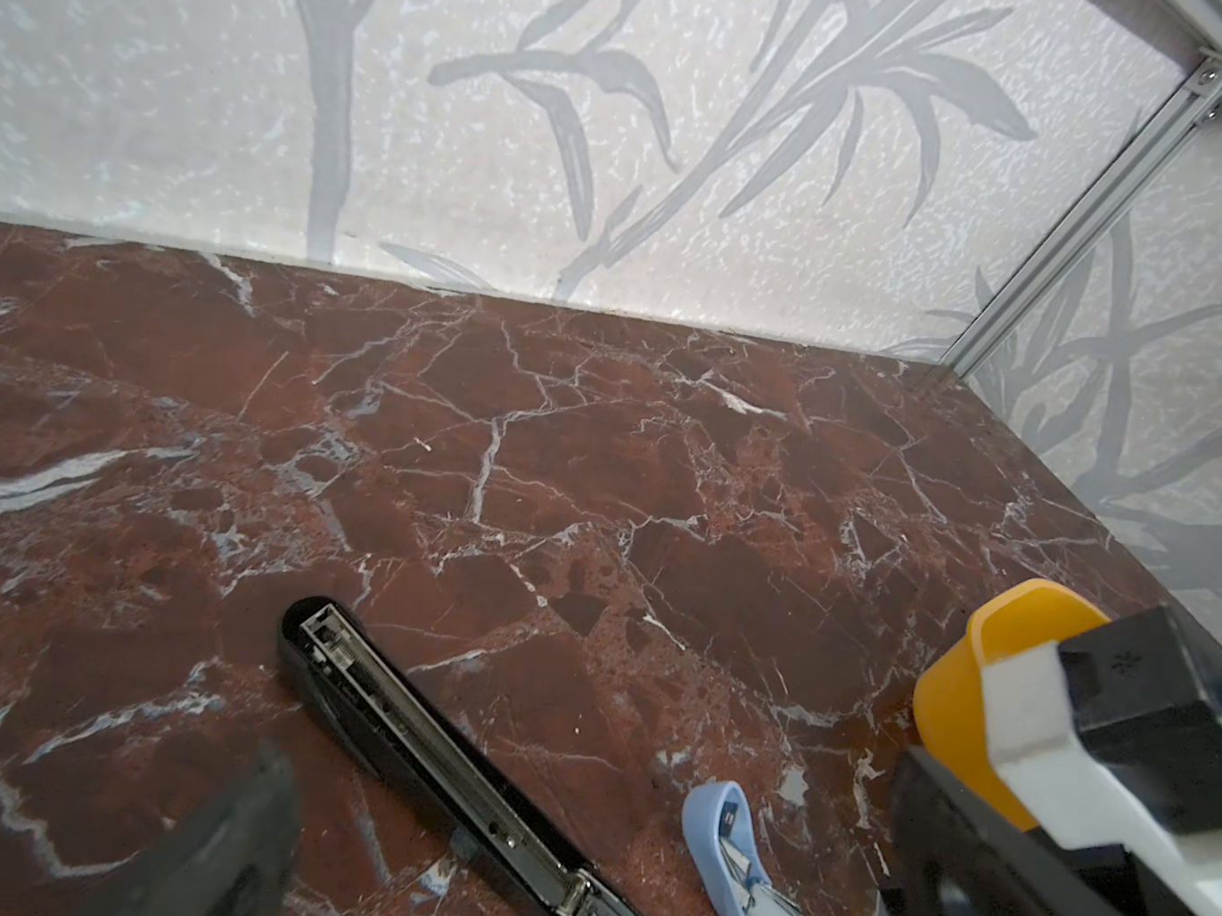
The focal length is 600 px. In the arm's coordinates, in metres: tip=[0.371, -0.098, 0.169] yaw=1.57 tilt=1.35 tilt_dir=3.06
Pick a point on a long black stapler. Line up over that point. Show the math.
Long black stapler: at (422, 743)
Going straight down, the gripper lands: below the image
Offset right in the image ≈ -0.012 m
Offset up in the image ≈ 0.063 m
Image right, in the arm's axes = (cos(yaw), sin(yaw)) = (cos(1.57), sin(1.57)) = (0.001, 1.000)
Image up, in the arm's axes = (-sin(yaw), cos(yaw)) = (-1.000, 0.001)
Move = offset right · image right + offset up · image up = -0.012 · (0.001, 1.000) + 0.063 · (-1.000, 0.001) = (-0.063, -0.012) m
Goal = tip + move = (0.371, -0.098) + (-0.063, -0.012) = (0.308, -0.110) m
Distance to move = √((-0.063)² + (-0.012)²) = 0.064 m
Lined up already (within 0.02 m)? 0.064 ≥ 0.02, so no
